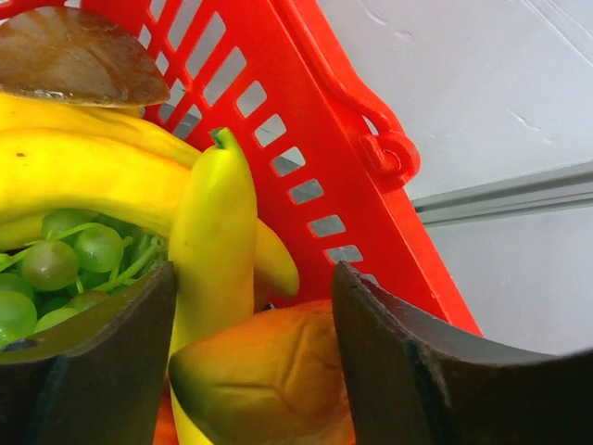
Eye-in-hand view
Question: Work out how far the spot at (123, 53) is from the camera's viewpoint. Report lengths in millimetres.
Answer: roughly 161 millimetres

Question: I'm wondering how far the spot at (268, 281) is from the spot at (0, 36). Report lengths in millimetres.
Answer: roughly 148 millimetres

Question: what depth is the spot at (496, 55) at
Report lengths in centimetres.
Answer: roughly 27.3 centimetres

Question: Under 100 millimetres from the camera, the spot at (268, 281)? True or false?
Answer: false

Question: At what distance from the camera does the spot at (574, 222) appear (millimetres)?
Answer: roughly 384 millimetres

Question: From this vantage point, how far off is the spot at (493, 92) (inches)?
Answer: roughly 12.1 inches

